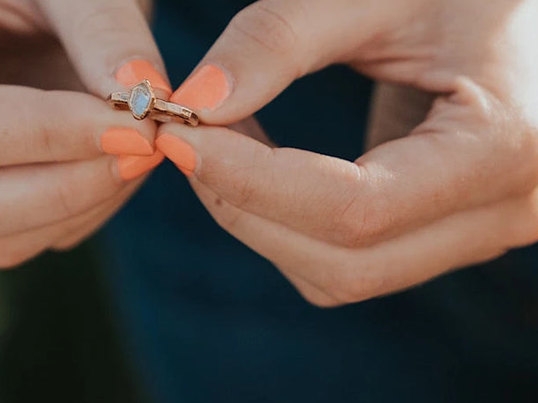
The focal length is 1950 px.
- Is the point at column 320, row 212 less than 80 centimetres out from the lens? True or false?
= true
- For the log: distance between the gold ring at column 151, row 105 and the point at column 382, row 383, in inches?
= 7.6
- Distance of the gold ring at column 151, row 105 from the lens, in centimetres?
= 42.2
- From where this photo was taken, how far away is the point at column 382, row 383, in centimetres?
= 58.6
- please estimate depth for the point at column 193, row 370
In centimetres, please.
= 60.7
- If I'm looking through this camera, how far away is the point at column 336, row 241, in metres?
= 0.427
